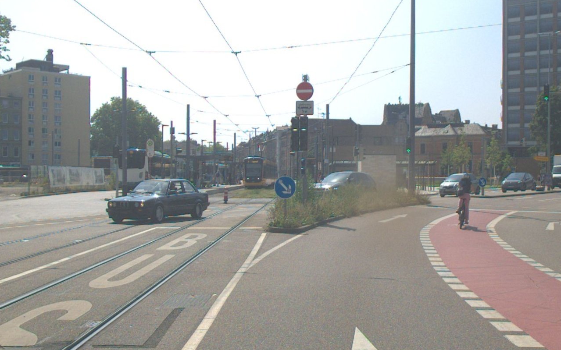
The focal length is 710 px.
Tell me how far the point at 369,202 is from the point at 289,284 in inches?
759

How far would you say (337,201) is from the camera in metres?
26.1

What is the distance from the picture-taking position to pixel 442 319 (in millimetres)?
7427

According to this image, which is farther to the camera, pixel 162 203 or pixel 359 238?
pixel 162 203

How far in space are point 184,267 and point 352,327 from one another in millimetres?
5028

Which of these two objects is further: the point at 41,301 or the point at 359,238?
the point at 359,238

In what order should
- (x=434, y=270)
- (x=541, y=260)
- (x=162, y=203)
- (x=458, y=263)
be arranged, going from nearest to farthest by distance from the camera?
(x=434, y=270)
(x=458, y=263)
(x=541, y=260)
(x=162, y=203)

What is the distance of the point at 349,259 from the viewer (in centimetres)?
1290

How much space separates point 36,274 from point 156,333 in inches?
176

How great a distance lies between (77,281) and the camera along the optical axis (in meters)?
9.92

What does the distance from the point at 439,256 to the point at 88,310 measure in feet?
26.1

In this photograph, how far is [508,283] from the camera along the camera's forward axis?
10.3 m

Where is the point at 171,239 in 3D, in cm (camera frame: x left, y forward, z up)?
(247, 1625, -141)

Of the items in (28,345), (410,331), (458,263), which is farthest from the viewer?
(458,263)

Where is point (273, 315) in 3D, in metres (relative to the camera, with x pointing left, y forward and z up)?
(0.07, 7.56, -1.42)

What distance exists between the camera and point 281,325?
23.3 feet

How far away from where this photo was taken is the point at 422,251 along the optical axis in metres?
14.6

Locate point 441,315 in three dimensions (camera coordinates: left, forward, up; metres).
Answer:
(-1.74, 7.57, -1.44)

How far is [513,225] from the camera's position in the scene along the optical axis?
22.4 meters

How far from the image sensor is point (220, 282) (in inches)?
390

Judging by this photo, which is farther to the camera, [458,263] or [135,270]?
[458,263]

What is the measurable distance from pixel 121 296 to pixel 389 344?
12.4 feet

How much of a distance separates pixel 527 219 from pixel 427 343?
2073 cm
